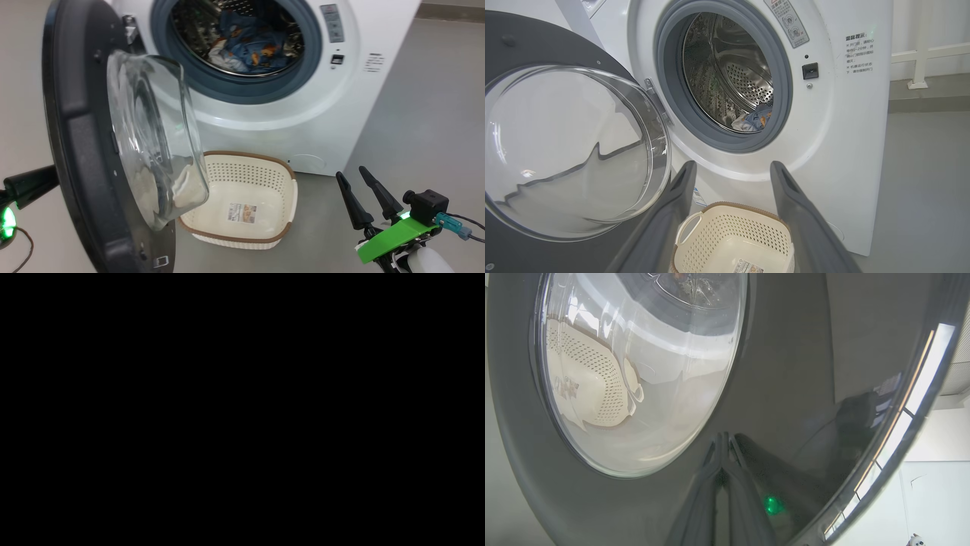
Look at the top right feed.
From the lens, the white railing at (920, 49) is about 666 millimetres away.
Of pixel (806, 16) and the basket at (727, 234), the camera is farther from the basket at (727, 234).
Seen from the camera, pixel (849, 61) lies at a depth of 216 millimetres.
The camera sees pixel (699, 194) at a depth of 619 millimetres.
Pixel (904, 66) is at a depth of 749 millimetres.
Pixel (683, 107) sits 452 millimetres from the camera.
The z-distance from the camera to pixel (917, 240) is 398 millimetres.
